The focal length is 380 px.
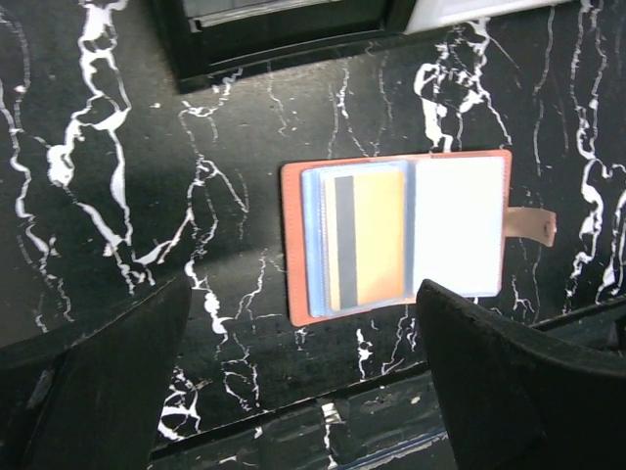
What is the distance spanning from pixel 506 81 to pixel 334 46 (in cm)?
12.7

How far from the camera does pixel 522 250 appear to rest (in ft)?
0.98

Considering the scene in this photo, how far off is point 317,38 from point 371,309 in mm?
175

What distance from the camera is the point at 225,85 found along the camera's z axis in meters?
0.21

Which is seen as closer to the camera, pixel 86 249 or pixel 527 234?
pixel 86 249

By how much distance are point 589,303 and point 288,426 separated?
28.5cm

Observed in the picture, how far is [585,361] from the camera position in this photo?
7.0 cm

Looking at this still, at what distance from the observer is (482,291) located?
0.876 feet

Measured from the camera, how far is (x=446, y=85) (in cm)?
24.6

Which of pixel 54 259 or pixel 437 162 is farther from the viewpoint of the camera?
pixel 437 162

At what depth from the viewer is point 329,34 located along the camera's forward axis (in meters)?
0.19

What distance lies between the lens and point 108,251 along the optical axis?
8.26 inches

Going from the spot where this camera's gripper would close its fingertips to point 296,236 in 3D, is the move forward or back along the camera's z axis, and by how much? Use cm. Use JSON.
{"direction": "forward", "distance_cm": 8.6}

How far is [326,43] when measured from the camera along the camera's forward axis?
0.19m

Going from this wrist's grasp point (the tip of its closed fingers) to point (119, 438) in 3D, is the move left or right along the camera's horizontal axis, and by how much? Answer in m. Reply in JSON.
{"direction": "left", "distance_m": 0.045}

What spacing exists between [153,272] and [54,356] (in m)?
0.15

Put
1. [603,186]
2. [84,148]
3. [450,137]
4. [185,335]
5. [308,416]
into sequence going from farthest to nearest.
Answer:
[603,186]
[308,416]
[450,137]
[185,335]
[84,148]

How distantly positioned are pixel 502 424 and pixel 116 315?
0.318 ft

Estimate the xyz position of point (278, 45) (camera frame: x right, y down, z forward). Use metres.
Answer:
(-0.013, -0.092, 0.184)

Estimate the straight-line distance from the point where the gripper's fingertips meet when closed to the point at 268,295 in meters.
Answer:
0.10

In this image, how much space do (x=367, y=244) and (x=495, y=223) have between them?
0.09 m

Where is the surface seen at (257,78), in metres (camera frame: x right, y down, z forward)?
(-0.027, -0.088, 0.211)

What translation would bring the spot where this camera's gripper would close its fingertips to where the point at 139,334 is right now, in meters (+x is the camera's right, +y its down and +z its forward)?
(-0.045, 0.008, -0.043)

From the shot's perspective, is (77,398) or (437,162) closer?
(77,398)

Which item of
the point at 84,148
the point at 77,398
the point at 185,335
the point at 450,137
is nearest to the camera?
the point at 77,398

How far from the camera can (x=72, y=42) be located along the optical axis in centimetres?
18.2

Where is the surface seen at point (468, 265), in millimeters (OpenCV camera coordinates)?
(113, 20, 268)
